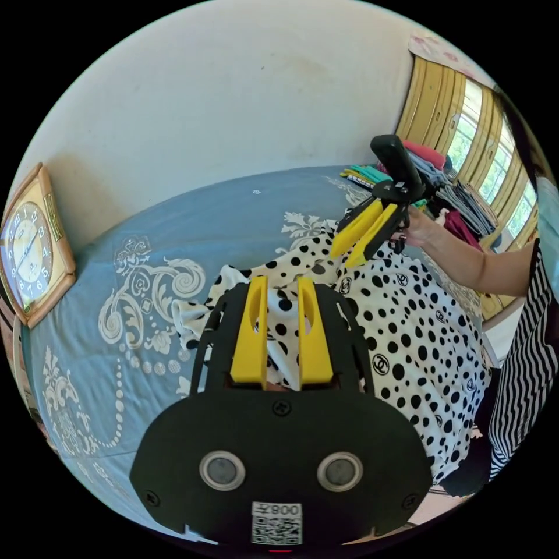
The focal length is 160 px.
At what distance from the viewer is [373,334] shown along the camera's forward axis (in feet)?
0.995

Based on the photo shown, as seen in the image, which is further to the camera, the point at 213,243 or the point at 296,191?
the point at 296,191

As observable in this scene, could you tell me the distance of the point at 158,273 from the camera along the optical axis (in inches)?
12.55

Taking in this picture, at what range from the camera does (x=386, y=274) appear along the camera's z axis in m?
0.394

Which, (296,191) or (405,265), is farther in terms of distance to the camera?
(296,191)

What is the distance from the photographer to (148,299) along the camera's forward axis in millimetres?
281

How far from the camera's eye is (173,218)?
423 millimetres

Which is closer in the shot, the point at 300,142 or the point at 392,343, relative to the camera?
the point at 392,343

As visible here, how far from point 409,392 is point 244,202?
0.691 meters

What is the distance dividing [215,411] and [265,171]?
0.875 m

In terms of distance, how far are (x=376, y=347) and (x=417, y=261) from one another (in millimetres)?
375

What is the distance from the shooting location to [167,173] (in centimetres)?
41.4

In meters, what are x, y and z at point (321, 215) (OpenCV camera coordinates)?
(0.136, -0.233, 0.518)

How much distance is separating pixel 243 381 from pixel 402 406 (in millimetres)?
368

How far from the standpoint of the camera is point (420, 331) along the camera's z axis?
308mm

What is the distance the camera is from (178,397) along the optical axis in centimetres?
19.8

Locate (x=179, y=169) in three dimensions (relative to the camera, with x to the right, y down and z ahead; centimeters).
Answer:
(-37.5, -41.7, 43.5)

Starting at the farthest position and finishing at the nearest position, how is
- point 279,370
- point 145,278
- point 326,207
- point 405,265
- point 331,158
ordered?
point 331,158 → point 326,207 → point 405,265 → point 145,278 → point 279,370

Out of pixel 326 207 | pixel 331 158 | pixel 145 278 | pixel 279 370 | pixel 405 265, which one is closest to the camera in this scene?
pixel 279 370

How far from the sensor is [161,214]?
429 mm

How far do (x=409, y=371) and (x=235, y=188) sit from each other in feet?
2.552

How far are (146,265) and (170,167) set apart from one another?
0.383 metres

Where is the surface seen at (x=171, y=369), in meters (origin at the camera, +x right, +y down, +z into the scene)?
(-0.192, 0.148, 0.222)
